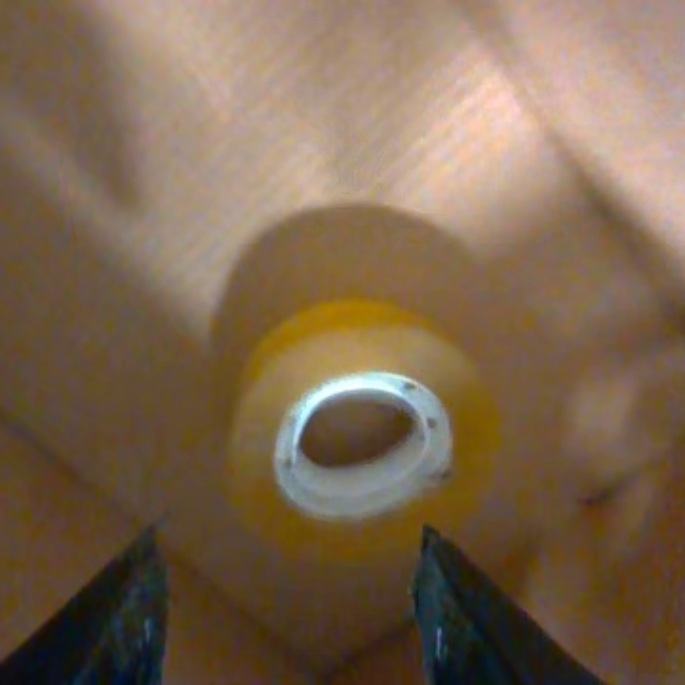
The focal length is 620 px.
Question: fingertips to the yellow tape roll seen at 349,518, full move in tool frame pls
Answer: right 13 mm, down 29 mm and forward 44 mm

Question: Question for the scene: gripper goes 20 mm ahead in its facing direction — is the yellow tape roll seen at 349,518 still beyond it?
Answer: yes

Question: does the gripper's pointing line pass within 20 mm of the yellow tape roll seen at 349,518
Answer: no

